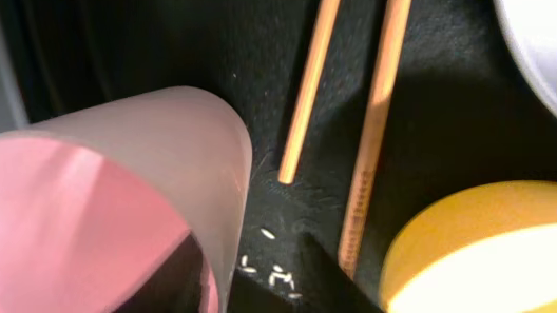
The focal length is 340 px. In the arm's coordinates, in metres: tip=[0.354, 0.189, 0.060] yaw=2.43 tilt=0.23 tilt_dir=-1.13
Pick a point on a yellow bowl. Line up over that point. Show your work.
Yellow bowl: pixel (490, 237)
Spot straight below the gripper: (279, 155)
Gap right in the image ≈ 0.074 m
Gap up in the image ≈ -0.010 m
Image right, in the arm's axes = (cos(yaw), sin(yaw)) = (cos(2.43), sin(2.43)) = (-0.757, 0.653)
Image up, in the arm's axes = (-sin(yaw), cos(yaw)) = (-0.653, -0.757)
Move = gap right × image right + gap up × image up = 0.074 × (-0.757, 0.653) + (-0.010) × (-0.653, -0.757) = (-0.049, 0.056) m
Target = tip + move = (0.354, 0.189) + (-0.049, 0.056) = (0.305, 0.245) m
Length of the move = √((-0.049)² + 0.056²) = 0.074 m
Already lined up (within 0.02 m)? 0.074 ≥ 0.02, so no
